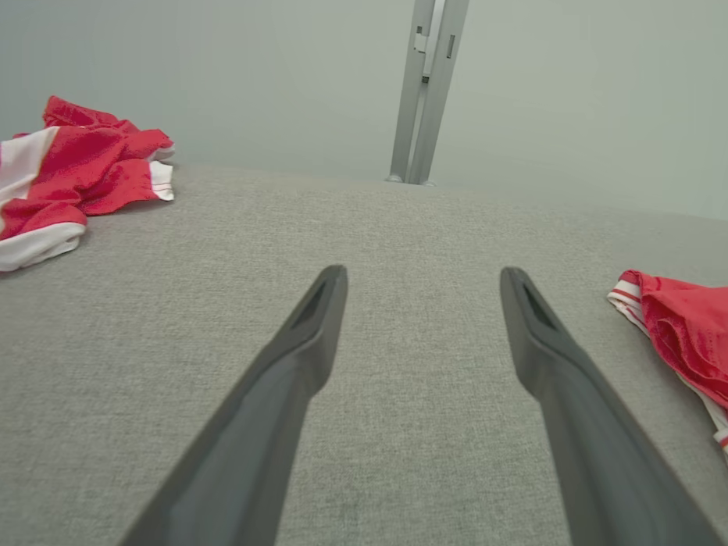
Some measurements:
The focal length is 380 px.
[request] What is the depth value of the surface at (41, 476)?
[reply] 167 millimeters
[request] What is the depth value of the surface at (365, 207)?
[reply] 364 millimeters
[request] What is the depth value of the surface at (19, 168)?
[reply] 287 millimeters
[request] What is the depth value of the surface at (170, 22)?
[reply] 575 millimeters
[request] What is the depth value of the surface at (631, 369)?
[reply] 231 millimeters
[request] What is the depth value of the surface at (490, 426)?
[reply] 195 millimeters
